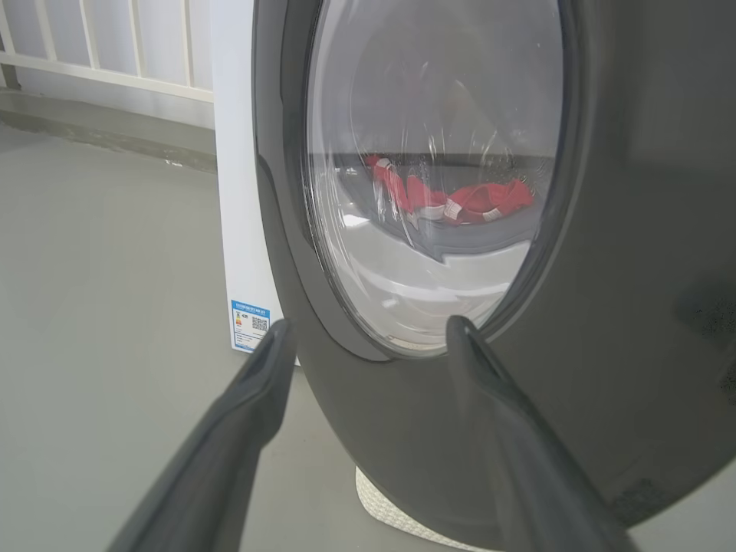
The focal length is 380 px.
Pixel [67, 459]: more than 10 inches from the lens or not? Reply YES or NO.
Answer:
YES
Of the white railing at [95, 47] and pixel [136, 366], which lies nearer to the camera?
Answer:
pixel [136, 366]
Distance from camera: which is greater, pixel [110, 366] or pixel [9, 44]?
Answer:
pixel [9, 44]
